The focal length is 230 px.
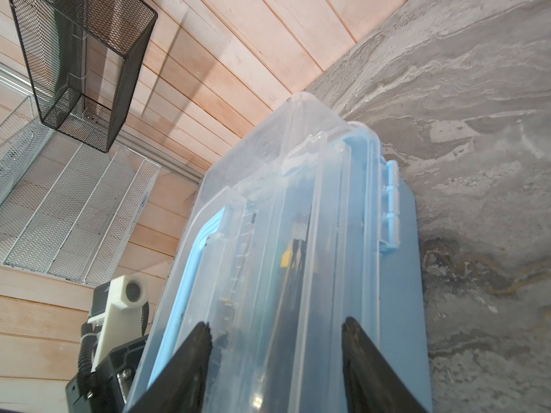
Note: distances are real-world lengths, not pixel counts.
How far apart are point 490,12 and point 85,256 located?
2.620ft

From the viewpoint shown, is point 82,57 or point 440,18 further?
point 82,57

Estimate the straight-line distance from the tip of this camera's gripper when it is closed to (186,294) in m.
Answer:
0.083

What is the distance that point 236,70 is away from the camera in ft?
1.536

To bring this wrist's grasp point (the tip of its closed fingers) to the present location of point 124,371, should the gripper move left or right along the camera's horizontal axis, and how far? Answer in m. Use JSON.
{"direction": "left", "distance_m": 0.118}

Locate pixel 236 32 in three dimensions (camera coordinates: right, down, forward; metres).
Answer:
(-0.071, -0.294, 0.407)

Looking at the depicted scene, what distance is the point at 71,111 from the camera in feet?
1.736

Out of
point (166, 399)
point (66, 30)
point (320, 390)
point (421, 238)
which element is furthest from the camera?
point (66, 30)

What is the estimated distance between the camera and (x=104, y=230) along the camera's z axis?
0.603m

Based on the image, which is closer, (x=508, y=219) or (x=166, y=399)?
(x=166, y=399)

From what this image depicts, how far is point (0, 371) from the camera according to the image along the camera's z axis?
0.478 metres

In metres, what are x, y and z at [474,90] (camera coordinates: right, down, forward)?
(0.157, -0.086, 0.185)

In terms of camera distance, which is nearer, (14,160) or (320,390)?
(320,390)

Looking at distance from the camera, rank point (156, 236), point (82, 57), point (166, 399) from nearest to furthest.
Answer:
point (166, 399) → point (82, 57) → point (156, 236)

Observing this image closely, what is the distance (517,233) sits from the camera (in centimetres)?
13.6

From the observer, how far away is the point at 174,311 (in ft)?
0.516

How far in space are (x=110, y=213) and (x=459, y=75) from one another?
2.461 ft

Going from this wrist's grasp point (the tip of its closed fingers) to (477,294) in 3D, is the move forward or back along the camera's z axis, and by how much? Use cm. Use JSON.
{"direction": "forward", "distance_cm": 4.4}

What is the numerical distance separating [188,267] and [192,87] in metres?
0.484

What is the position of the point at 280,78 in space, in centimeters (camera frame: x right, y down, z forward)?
(0.8, -24.4, 46.4)

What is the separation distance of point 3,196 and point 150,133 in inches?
13.90

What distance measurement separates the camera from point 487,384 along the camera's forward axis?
12.3 cm

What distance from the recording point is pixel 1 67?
1.789 ft

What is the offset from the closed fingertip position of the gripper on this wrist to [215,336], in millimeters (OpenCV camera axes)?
(-25, 8, 14)

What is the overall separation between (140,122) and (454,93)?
72.7cm

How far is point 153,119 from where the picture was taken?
64.0cm

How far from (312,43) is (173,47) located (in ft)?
0.910
